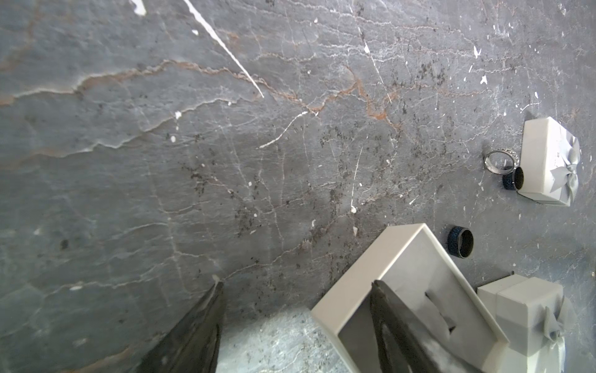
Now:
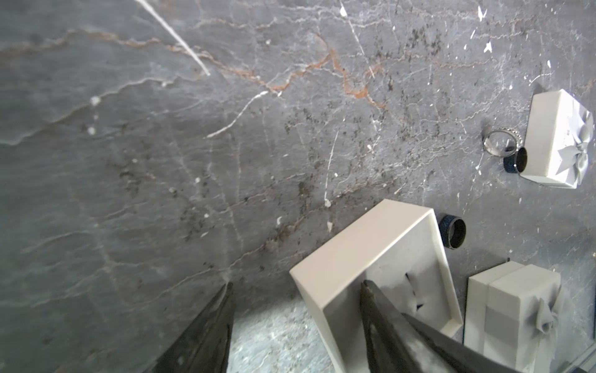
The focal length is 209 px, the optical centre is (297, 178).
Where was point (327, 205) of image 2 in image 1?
[353, 211]
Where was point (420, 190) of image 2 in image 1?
[431, 202]
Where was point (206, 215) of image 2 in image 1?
[255, 215]
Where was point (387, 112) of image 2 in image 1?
[402, 132]
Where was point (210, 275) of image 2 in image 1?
[255, 269]
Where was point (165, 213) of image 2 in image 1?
[223, 211]
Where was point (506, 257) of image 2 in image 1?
[510, 270]
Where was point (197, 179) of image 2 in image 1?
[250, 183]
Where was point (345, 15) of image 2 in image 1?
[368, 52]
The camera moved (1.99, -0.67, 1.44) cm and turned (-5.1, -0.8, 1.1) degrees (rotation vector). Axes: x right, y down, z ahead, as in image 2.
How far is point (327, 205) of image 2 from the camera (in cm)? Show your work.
Same point in image 1: (353, 211)
Lens distortion: small
Corrected for the turn = (353, 211) rotated by (5.1, 0.8, -1.1) degrees = (356, 191)
Disparity in x = 356 - 327 = 29 px
Pixels from centre = 356 - 297 = 59 px
Depth = (focal length · move right - pixels from centre · move ahead) / disparity = (209 · 1.99 - 59 · 1.44) / 29 = (415.91 - 84.96) / 29 = 330.95 / 29 = 11.4 cm
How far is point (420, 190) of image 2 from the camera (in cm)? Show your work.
Same point in image 1: (431, 202)
Lens distortion: small
Corrected for the turn = (431, 202) rotated by (5.1, 0.8, -1.1) degrees = (435, 181)
Disparity in x = 435 - 420 = 15 px
Pixels from centre = 435 - 297 = 138 px
Depth = (focal length · move right - pixels from centre · move ahead) / disparity = (209 · 1.99 - 138 · 1.44) / 15 = (415.91 - 198.72) / 15 = 217.19 / 15 = 14.5 cm
